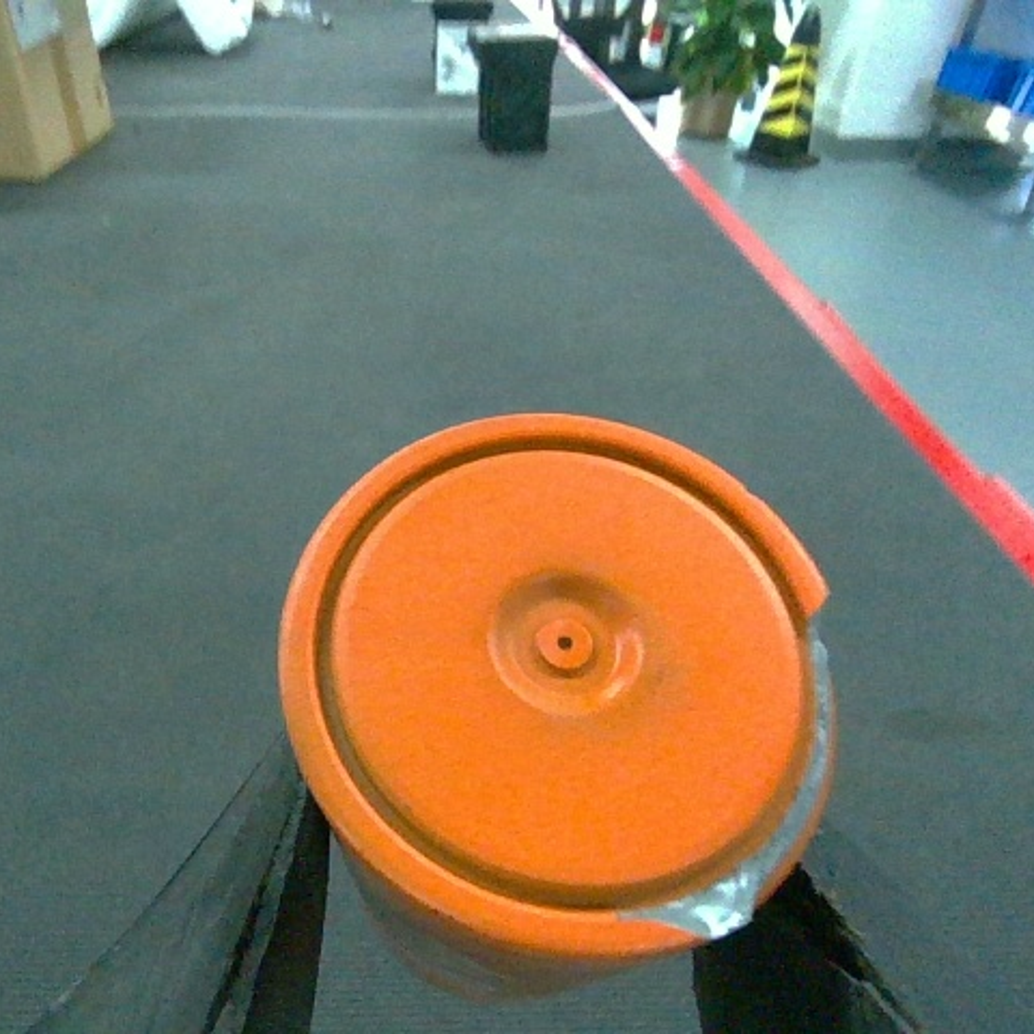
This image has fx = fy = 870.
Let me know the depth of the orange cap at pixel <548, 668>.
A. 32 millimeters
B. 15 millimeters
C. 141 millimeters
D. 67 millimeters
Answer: D.
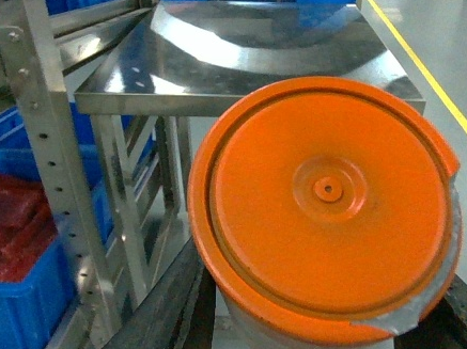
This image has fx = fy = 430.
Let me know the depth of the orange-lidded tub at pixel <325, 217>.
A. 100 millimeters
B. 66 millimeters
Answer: B.
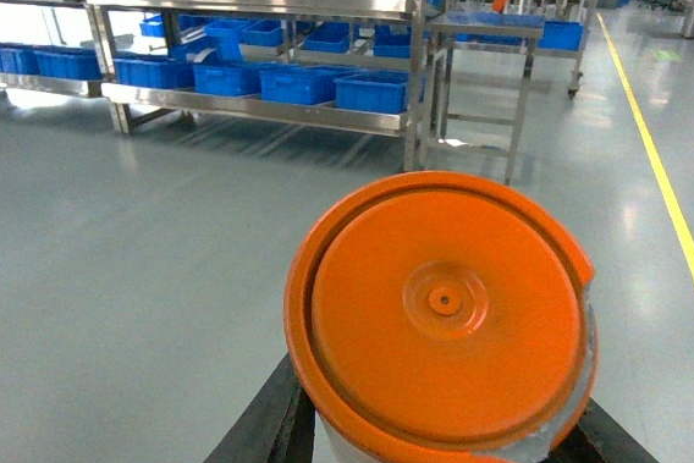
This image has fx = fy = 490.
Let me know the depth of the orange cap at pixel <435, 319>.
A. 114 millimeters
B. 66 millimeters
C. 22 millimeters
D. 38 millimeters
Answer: B.
